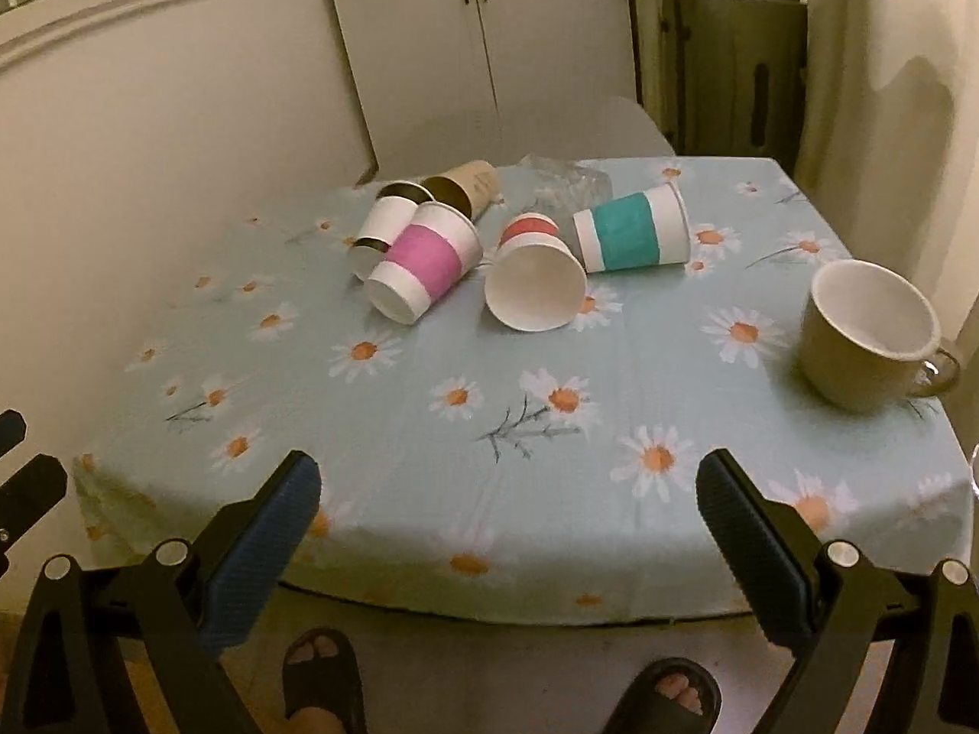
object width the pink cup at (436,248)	2.5 in.
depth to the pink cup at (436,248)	15.1 in.
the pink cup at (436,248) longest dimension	4.3 in.
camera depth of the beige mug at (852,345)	8.6 in.
